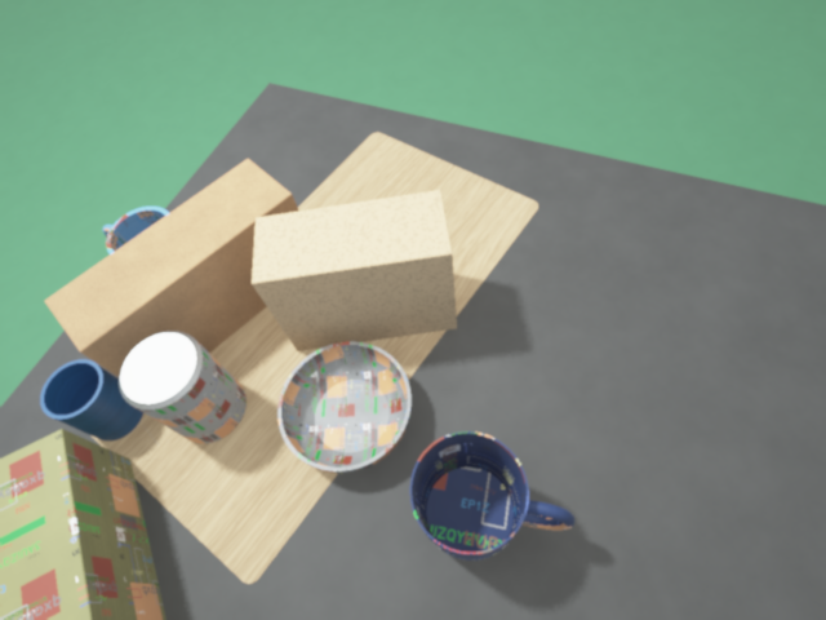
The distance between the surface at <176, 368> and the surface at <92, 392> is 6.6 inches.
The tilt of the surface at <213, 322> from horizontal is 90 degrees.
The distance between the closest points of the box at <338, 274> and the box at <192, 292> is 0.5 inches.
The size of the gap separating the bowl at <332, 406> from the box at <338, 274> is 0.7 inches.
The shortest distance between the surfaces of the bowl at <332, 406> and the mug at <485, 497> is 1.6 inches.
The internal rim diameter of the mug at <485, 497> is 3.3 inches.
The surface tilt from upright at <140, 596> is 0 degrees.
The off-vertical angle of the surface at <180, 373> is 90 degrees.
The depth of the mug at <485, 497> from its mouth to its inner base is 3.7 inches.
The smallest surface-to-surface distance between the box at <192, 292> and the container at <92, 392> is 0.2 inches.
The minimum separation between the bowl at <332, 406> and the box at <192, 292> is 4.2 inches.
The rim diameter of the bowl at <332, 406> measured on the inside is 4.8 inches.
